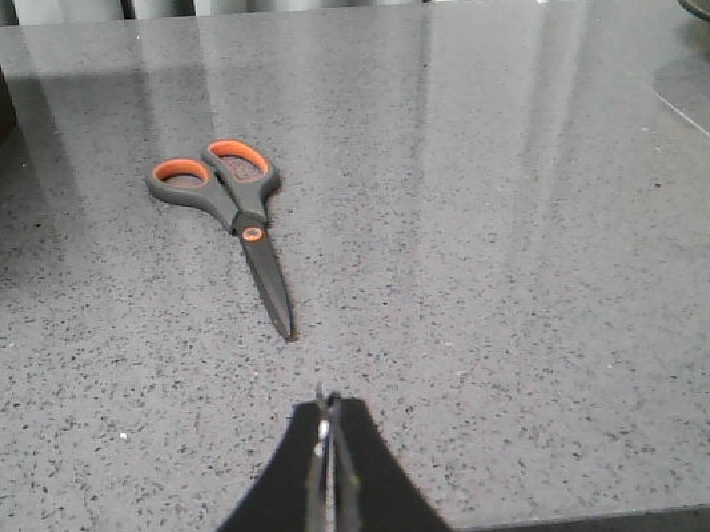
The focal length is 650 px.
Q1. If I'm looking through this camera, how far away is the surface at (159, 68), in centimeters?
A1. About 58.9 cm

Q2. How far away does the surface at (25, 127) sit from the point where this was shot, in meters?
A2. About 0.489 m

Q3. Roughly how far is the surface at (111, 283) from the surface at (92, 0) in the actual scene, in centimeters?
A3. About 48.7 cm

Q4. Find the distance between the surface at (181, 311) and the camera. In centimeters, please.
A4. About 32.0 cm

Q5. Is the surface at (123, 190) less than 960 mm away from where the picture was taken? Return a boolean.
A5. True

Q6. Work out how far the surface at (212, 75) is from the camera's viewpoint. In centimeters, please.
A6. About 57.6 cm

